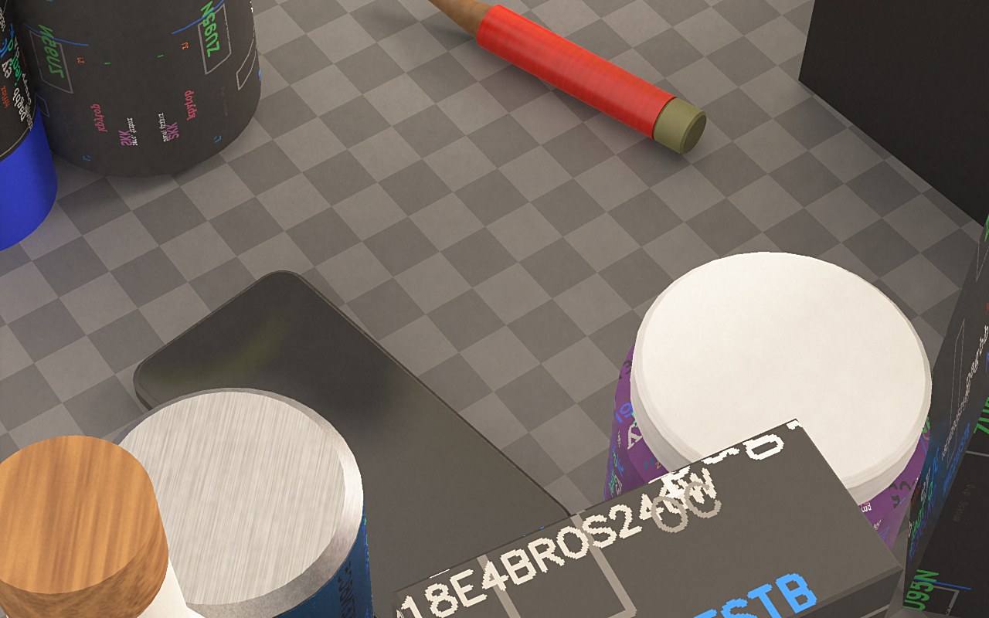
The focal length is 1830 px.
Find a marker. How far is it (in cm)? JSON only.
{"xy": [579, 73], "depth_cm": 66.1}
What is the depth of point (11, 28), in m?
0.578
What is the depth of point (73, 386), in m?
0.595
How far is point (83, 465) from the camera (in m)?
0.306
